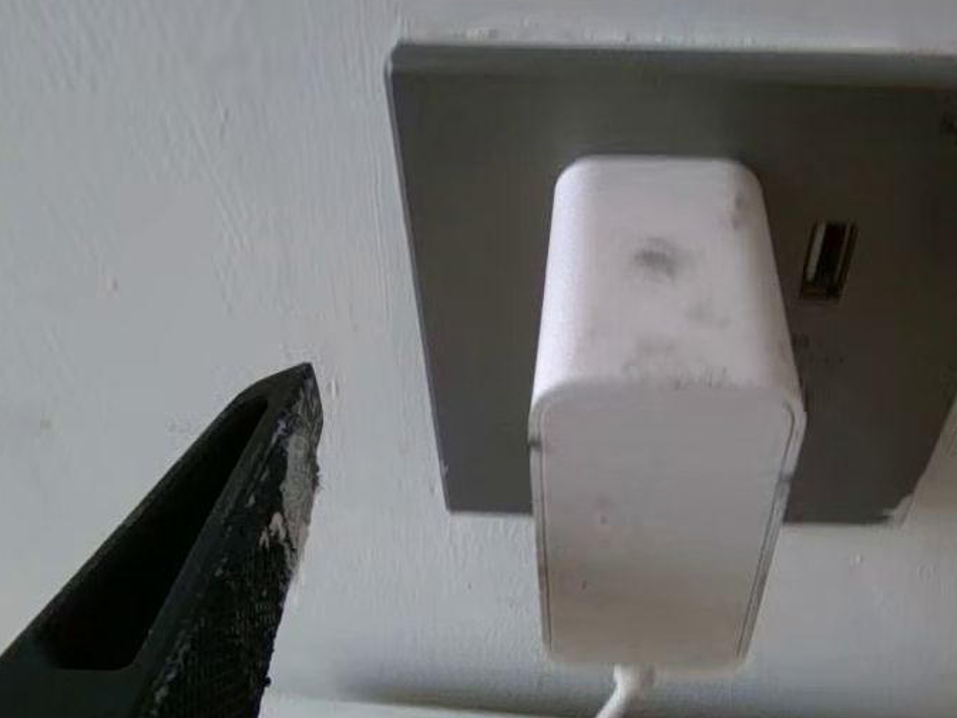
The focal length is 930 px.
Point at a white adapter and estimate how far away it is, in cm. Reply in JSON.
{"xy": [667, 399], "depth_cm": 9.9}
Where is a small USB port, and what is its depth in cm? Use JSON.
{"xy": [832, 235], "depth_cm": 13.4}
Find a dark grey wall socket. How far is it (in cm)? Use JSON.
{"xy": [895, 147], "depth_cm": 12.4}
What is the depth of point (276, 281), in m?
0.154
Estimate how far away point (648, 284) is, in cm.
10.7
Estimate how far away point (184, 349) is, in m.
0.166
